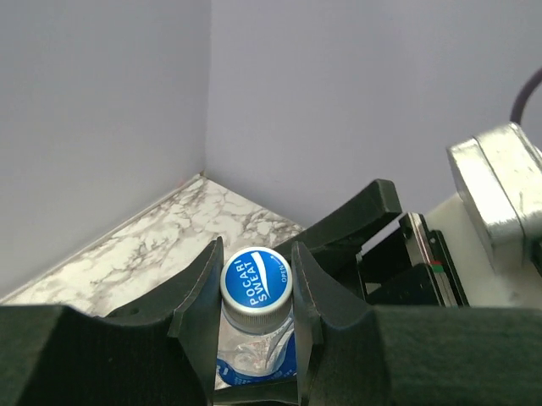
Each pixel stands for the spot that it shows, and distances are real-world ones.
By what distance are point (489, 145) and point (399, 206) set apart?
0.052 metres

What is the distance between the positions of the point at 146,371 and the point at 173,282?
0.039 metres

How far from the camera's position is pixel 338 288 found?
92 millimetres

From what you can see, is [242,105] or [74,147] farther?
[242,105]

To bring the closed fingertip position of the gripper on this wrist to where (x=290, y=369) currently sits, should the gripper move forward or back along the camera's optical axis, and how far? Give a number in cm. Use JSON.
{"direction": "forward", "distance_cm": 2.3}

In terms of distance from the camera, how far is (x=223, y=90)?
906mm

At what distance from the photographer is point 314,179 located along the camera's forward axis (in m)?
0.900

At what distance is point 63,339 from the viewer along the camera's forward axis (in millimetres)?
40

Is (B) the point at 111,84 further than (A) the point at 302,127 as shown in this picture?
No

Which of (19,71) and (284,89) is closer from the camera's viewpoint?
(19,71)

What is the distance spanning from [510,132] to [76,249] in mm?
840

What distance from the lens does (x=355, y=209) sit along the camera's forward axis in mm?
175

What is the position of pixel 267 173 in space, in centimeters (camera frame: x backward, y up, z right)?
(-97.4, 9.7, -2.0)

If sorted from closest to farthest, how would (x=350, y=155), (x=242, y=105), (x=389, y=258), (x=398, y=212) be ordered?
(x=398, y=212) → (x=389, y=258) → (x=350, y=155) → (x=242, y=105)

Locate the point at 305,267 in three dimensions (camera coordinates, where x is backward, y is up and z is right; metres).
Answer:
(-0.110, -0.020, 0.010)

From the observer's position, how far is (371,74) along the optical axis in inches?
27.37

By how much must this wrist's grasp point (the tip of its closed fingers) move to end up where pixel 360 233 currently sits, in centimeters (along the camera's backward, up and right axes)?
(-2.3, 0.5, 5.1)

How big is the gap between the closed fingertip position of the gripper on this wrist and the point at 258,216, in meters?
0.802

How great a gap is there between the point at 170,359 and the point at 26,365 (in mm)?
39

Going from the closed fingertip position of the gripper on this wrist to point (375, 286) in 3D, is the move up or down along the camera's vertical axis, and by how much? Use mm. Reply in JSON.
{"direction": "down", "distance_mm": 26}

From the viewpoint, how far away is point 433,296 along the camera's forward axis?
0.461 feet

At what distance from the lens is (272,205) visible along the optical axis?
1025 mm

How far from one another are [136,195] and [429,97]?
0.722m

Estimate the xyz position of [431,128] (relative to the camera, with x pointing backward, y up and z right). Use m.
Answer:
(-0.689, 0.165, 0.330)

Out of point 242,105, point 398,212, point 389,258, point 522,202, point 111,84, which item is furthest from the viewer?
point 242,105

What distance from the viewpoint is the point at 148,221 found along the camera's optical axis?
0.862 m

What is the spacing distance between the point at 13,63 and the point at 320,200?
27.63 inches
